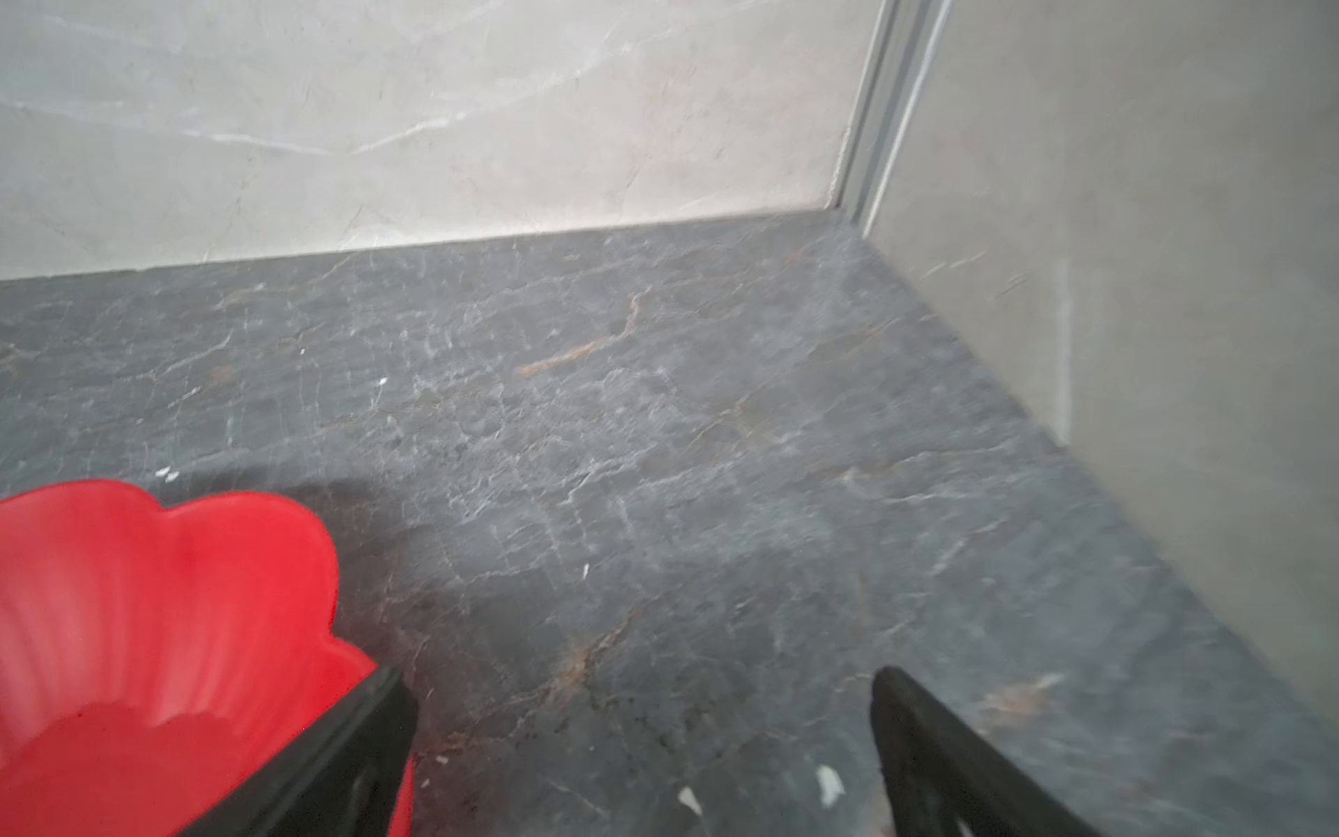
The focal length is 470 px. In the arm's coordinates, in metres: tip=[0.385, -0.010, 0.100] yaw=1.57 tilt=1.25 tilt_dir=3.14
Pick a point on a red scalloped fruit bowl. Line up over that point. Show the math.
Red scalloped fruit bowl: at (174, 658)
Where the gripper would land: (642, 778)
Error right in the picture ≈ -0.173 m
Error up in the picture ≈ 0.034 m
Picture right, in the arm's axes = (cos(yaw), sin(yaw)) = (cos(1.57), sin(1.57)) = (0.001, 1.000)
Picture up, in the arm's axes = (-sin(yaw), cos(yaw)) = (-1.000, 0.001)
Move = error right · picture right + error up · picture up = -0.173 · (0.001, 1.000) + 0.034 · (-1.000, 0.001) = (-0.034, -0.173) m
Goal = tip + move = (0.385, -0.010) + (-0.034, -0.173) = (0.351, -0.183) m
Length of the move = √((-0.034)² + (-0.173)²) = 0.176 m
Already lined up (within 0.02 m)? 0.176 ≥ 0.02, so no
